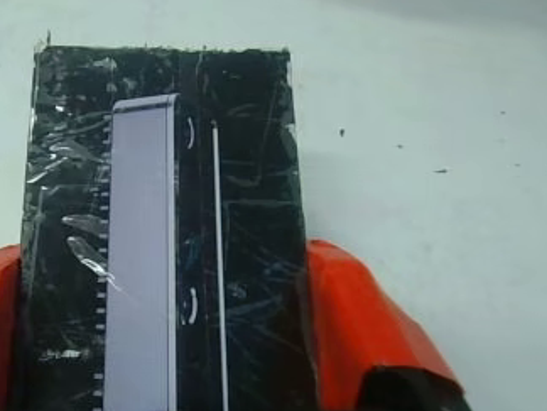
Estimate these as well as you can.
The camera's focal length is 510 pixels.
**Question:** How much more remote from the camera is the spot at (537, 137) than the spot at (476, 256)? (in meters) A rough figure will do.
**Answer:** 0.03m.

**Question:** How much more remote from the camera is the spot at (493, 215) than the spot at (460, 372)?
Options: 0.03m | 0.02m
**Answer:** 0.03m

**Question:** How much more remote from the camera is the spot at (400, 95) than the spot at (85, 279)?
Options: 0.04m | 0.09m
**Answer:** 0.09m

